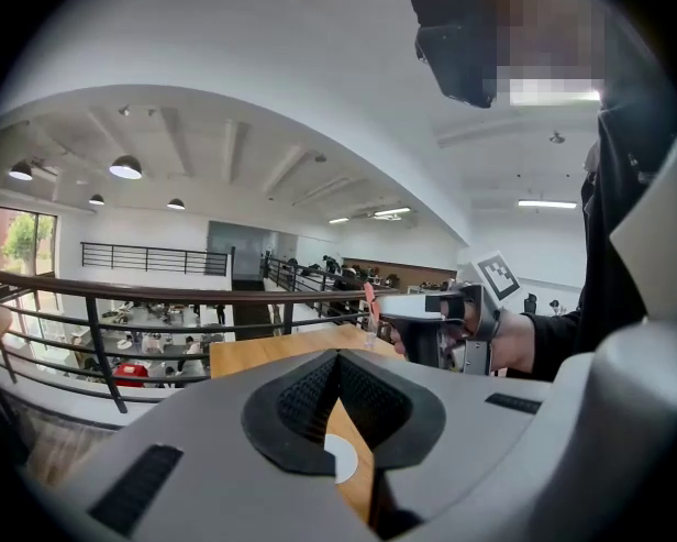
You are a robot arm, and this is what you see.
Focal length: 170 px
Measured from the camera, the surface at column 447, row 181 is 2.12 m away.
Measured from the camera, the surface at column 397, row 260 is 4.85 m away.
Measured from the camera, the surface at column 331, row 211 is 5.70 m away.
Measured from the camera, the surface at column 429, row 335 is 0.19 m away.
